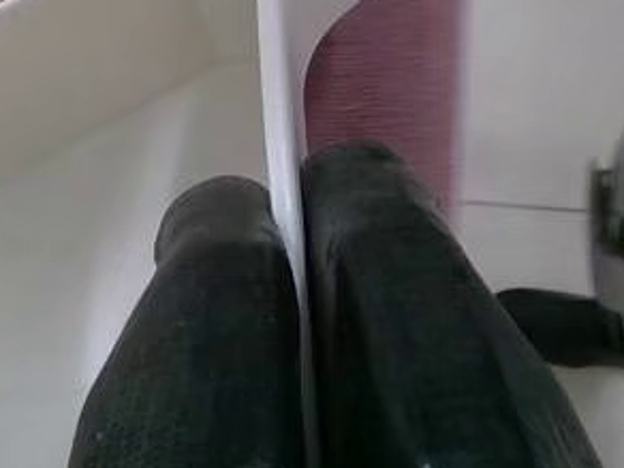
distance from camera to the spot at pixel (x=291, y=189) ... 0.09 meters
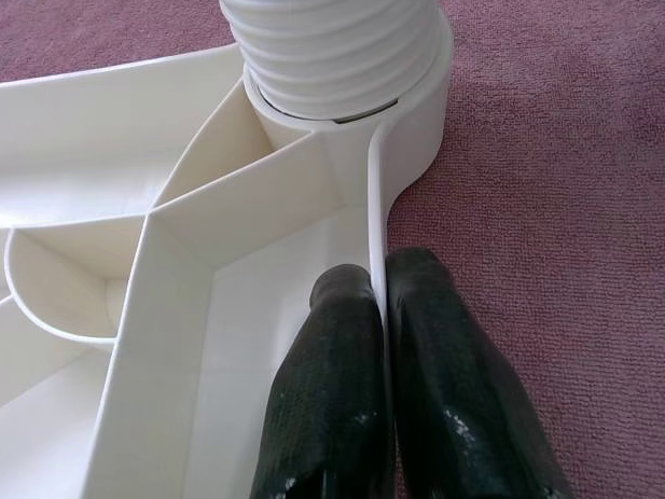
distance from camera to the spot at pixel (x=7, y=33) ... 0.26 meters
